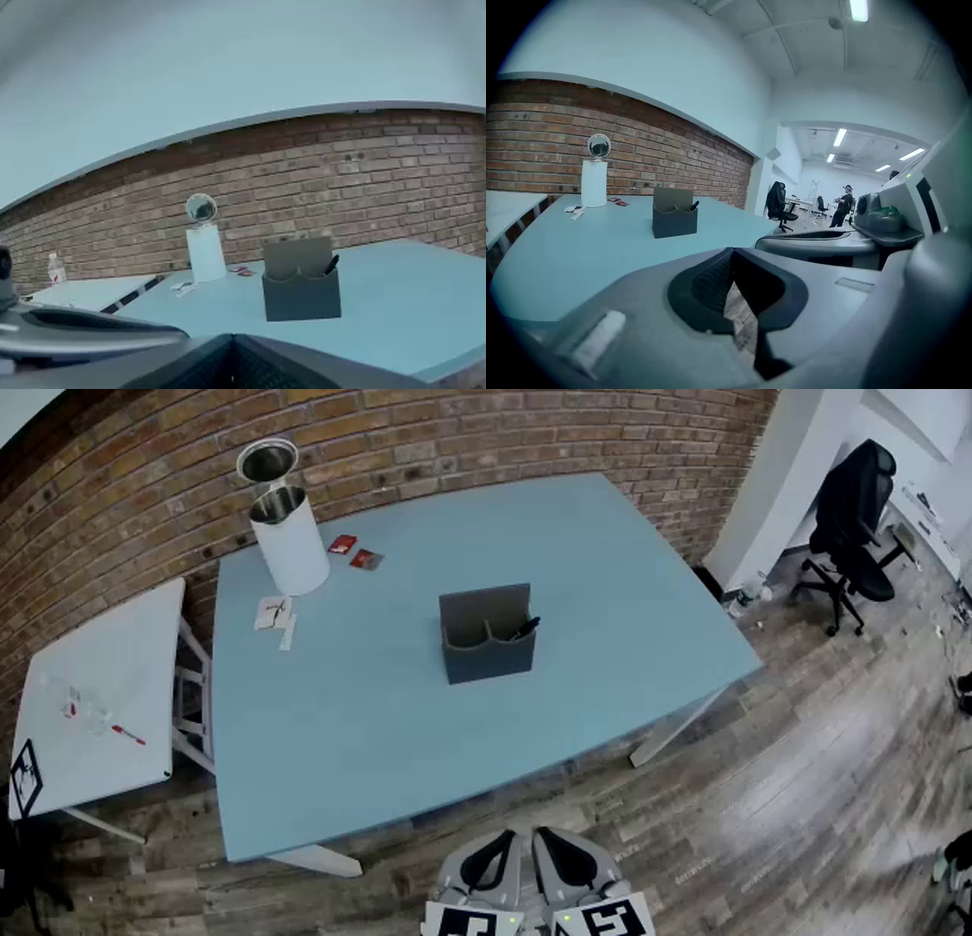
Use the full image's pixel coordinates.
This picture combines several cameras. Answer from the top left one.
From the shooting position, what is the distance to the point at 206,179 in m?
1.014

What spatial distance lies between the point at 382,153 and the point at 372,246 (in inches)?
18.01

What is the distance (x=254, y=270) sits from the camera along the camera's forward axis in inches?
30.99

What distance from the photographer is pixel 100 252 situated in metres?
1.048

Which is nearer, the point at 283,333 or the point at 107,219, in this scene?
the point at 283,333

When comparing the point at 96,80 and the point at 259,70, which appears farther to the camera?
the point at 96,80

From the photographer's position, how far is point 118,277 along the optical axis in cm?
102.3

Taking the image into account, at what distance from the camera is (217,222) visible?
38.99 inches

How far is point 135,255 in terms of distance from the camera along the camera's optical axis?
3.348ft

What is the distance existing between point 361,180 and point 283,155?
0.392 metres

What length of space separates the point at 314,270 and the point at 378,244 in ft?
2.154

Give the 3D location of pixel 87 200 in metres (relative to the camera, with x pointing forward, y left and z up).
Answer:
(1.086, 0.945, 0.001)

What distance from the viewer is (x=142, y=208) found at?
103.8 cm

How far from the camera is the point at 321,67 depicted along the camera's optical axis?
2.889 feet

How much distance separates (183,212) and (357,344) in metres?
0.913

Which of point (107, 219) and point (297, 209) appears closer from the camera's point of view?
point (297, 209)

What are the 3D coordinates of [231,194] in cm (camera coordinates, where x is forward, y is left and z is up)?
(99.6, 5.5, 0.1)
